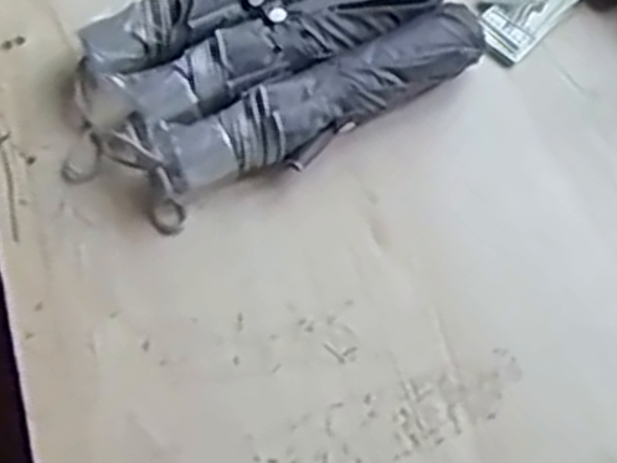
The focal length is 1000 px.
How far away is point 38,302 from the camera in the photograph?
2.301ft

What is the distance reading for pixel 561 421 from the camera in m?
0.637

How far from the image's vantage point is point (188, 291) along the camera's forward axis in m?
0.692

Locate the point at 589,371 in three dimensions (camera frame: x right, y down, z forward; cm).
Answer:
(18.2, 9.0, 64.4)

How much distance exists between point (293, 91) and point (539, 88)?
186 millimetres

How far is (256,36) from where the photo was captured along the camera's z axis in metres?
0.716

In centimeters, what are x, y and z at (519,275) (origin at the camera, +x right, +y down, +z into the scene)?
(14.2, 3.0, 67.0)

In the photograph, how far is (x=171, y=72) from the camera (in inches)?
28.25

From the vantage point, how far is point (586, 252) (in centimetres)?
67.4

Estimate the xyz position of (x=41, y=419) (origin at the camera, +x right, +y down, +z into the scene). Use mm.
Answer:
(-168, 118, 664)

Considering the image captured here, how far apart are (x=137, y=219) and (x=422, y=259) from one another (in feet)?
0.668

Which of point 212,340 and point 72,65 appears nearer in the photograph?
point 212,340

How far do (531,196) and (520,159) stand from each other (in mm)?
30

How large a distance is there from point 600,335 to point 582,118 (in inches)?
6.57

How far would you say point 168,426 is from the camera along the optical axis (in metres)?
0.657

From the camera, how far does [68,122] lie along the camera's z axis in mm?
764

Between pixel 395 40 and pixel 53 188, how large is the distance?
10.69 inches

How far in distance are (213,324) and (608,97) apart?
33.2 centimetres

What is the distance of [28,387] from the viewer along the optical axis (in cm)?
67.5

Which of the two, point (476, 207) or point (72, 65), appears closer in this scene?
point (476, 207)
